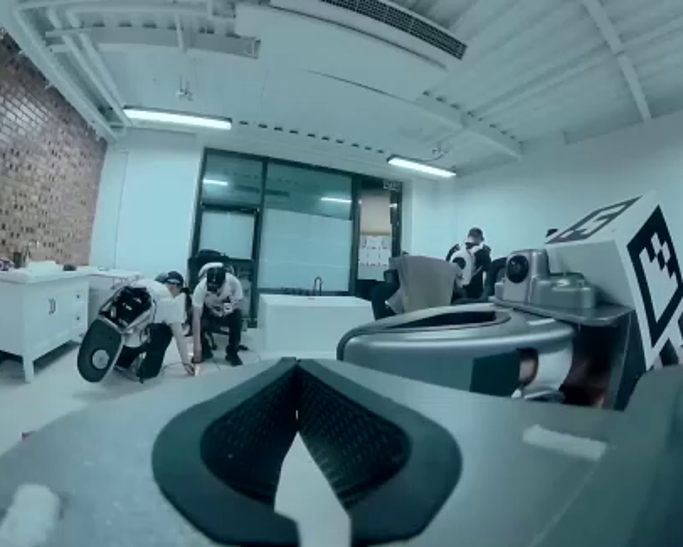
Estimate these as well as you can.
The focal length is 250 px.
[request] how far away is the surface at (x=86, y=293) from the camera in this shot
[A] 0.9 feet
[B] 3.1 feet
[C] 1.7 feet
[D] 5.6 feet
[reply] [D]
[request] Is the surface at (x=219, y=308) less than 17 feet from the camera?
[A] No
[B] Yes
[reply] [B]
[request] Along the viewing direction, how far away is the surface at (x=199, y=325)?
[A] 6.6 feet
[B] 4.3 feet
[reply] [A]
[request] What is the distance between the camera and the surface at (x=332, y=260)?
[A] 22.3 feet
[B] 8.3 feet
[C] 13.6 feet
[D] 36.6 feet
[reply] [C]
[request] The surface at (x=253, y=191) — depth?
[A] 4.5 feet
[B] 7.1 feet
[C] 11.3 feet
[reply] [C]
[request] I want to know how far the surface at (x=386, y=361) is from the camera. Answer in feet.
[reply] 0.4 feet
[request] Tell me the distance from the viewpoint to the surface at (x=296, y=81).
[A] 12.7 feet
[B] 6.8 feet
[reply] [B]
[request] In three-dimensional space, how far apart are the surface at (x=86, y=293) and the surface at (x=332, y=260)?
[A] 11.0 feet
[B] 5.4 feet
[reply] [A]
